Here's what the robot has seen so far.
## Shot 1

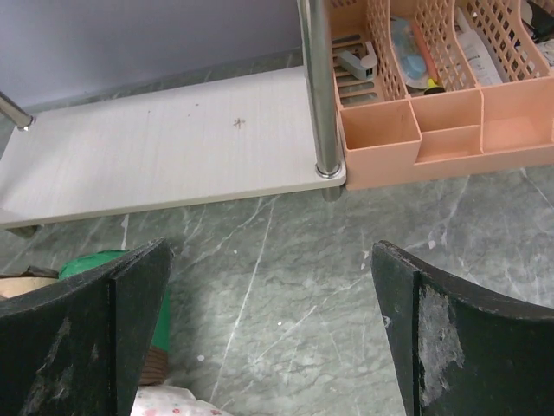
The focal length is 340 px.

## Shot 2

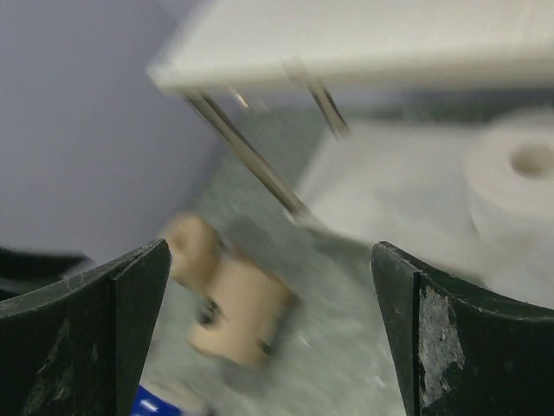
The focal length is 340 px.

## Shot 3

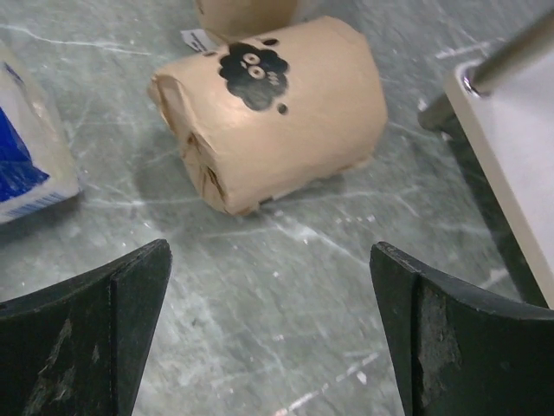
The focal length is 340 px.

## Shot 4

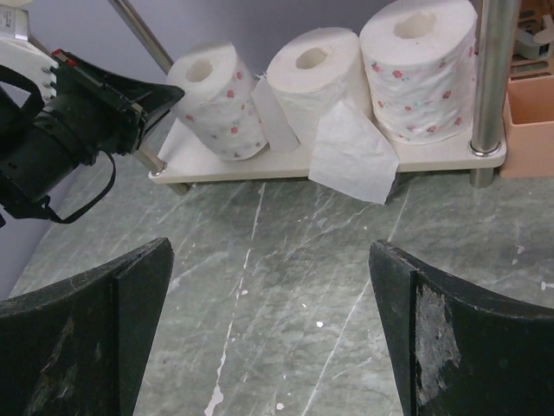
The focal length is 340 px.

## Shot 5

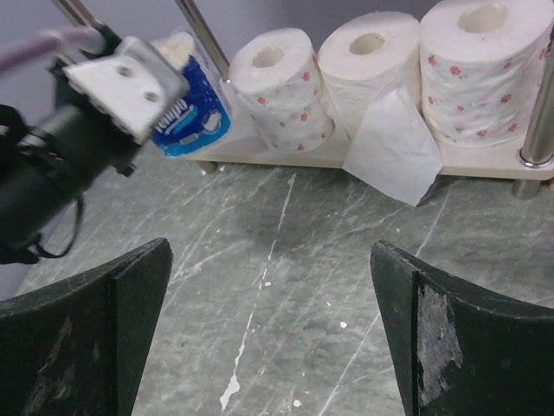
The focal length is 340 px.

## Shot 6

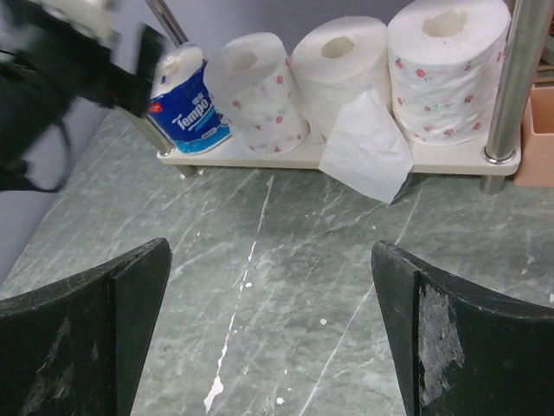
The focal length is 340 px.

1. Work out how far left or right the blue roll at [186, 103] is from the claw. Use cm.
Left: 12.4 centimeters
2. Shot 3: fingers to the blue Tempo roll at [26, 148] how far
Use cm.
Roughly 13.4 centimeters
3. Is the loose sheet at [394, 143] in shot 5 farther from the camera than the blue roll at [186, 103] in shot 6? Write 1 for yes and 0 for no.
0
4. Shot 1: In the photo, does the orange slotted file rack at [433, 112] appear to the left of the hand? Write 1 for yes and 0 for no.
0
